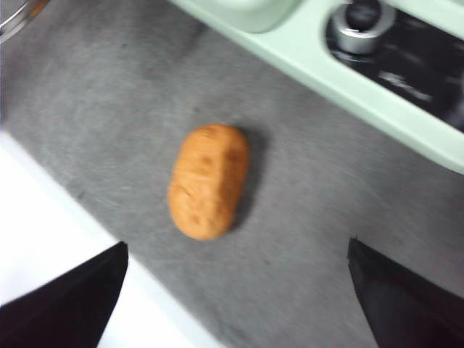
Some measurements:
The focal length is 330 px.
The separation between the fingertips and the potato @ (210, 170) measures 0.122 meters.
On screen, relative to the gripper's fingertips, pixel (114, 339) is lower.
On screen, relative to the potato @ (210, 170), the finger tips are lower.
